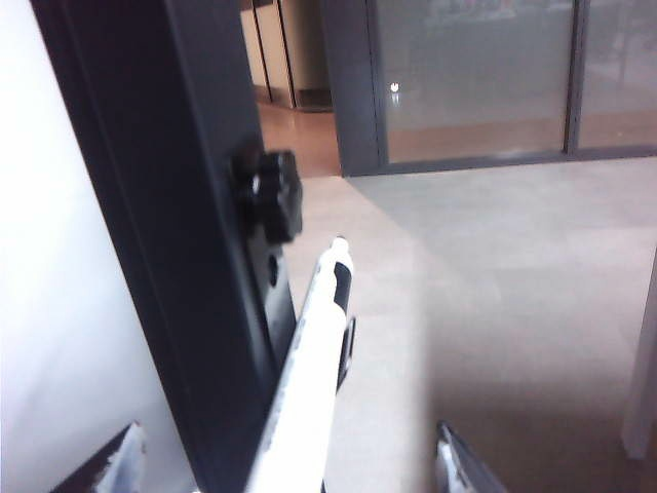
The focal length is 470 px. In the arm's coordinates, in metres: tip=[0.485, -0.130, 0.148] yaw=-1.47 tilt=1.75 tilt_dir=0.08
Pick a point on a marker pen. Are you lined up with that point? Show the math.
Marker pen: pixel (313, 359)
Going straight down, the gripper lands at: (297, 462)
Error right in the image ≈ 0.001 m
Error up in the image ≈ 0.031 m
Image right, in the arm's axes = (cos(yaw), sin(yaw)) = (cos(-1.47), sin(-1.47)) = (0.101, -0.995)
Image up, in the arm's axes = (-sin(yaw), cos(yaw)) = (0.995, 0.101)
Move = error right · image right + error up · image up = 0.001 · (0.101, -0.995) + 0.031 · (0.995, 0.101) = (0.031, 0.002) m
Target = tip + move = (0.485, -0.130) + (0.031, 0.002) = (0.516, -0.128) m
Distance to move = √(0.031² + 0.002²) = 0.031 m
Lined up (within 0.02 m)? 0.031 ≥ 0.02, so no
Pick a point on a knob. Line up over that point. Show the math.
Knob: pixel (269, 196)
Going straight down, the gripper lands at: (297, 462)
Error right in the image ≈ -0.002 m
Error up in the image ≈ 0.027 m
Image right, in the arm's axes = (cos(yaw), sin(yaw)) = (cos(-1.47), sin(-1.47)) = (0.101, -0.995)
Image up, in the arm's axes = (-sin(yaw), cos(yaw)) = (0.995, 0.101)
Move = error right · image right + error up · image up = -0.002 · (0.101, -0.995) + 0.027 · (0.995, 0.101) = (0.027, 0.005) m
Target = tip + move = (0.485, -0.130) + (0.027, 0.005) = (0.512, -0.125) m
Distance to move = √(0.027² + 0.005²) = 0.027 m
Lined up already (within 0.02 m)? 0.027 ≥ 0.02, so no
